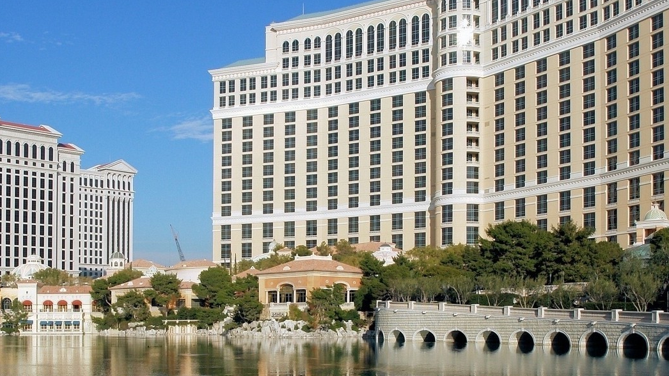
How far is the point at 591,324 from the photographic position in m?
69.0

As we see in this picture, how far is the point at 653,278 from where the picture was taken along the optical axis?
69506mm

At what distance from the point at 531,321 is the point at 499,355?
8.31 metres

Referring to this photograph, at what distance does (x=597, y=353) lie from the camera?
6766cm

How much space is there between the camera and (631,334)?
221ft

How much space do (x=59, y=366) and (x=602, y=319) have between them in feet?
131

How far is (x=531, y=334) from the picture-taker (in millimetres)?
74480

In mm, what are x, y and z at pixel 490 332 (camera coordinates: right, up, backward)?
(13585, -12640, -78277)

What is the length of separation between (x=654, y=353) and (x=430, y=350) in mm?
18027

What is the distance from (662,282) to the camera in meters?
69.8

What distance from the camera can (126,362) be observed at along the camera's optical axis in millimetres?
63660

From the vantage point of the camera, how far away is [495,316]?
77.8 metres

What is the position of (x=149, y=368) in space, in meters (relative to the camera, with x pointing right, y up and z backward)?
(-12.25, -11.95, -58.32)

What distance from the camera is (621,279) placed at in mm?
72101

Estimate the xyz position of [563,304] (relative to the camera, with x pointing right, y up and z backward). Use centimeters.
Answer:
(1968, -1009, -7748)
